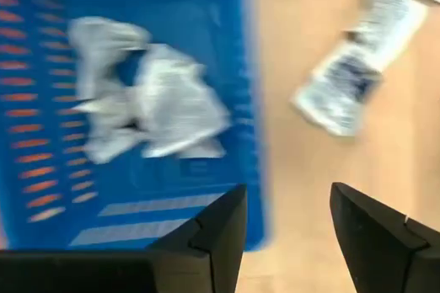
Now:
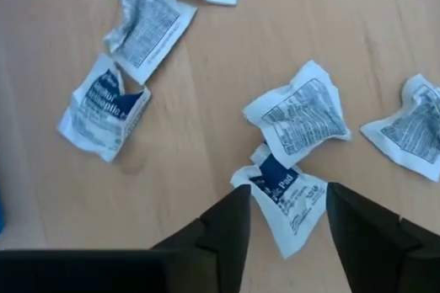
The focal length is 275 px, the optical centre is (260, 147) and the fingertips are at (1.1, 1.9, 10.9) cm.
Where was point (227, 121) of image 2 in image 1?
[435, 110]
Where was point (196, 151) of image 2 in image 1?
[407, 133]
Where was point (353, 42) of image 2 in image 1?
out of view
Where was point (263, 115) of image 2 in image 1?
out of view
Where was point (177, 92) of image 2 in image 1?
[400, 81]
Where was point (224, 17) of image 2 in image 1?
out of view
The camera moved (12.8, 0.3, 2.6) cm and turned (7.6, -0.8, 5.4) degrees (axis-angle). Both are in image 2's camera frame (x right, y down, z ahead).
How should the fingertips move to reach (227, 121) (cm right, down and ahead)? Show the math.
In image 1: (435, 110)
Lens distortion: small
With the camera's turn undone = (435, 110) rotated by (-7.6, 0.8, -5.4) degrees = (436, 130)
Parallax in x = 436 - 227 = 209 px
Pixels from centre = 436 - 260 = 176 px
Depth = (focal length × move right - pixels from centre × move ahead) / parallax = (275 × 12.8 - 176 × 2.6) / 209 = (3520 - 457.6) / 209 = 3062.4 / 209 = 14.7 cm
Right of the camera = (x - centre x) × depth / focal length = (227 - 260) × 14.7 / 275 = -1.8 cm
Down from the camera = (y - centre y) × depth / focal length = (121 - 147) × 14.7 / 275 = -1.4 cm
Offset = (right, down, depth) - fingertips = (-1.8, -1.4, 14.7) - (1.1, 1.9, 10.9) = (-2.9, -3.3, 3.8) cm
Between the fingers? no
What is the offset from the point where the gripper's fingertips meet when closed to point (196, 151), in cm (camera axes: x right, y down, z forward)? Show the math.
In image 1: (407, 133)
Lens distortion: small
With the camera's turn undone = (407, 133) rotated by (-7.6, 0.8, -5.4) degrees = (412, 155)
Parallax in x = 412 - 196 = 216 px
Pixels from centre = 412 - 260 = 152 px
Depth = (focal length × move right - pixels from centre × move ahead) / parallax = (275 × 12.8 - 152 × 2.6) / 216 = (3520 - 395.2) / 216 = 3124.8 / 216 = 14.5 cm
Right of the camera = (x - centre x) × depth / focal length = (196 - 260) × 14.5 / 275 = -3.4 cm
Down from the camera = (y - centre y) × depth / focal length = (151 - 147) × 14.5 / 275 = 0.2 cm
Offset = (right, down, depth) - fingertips = (-3.4, 0.2, 14.5) - (1.1, 1.9, 10.9) = (-4.5, -1.7, 3.6) cm
Between the fingers? no
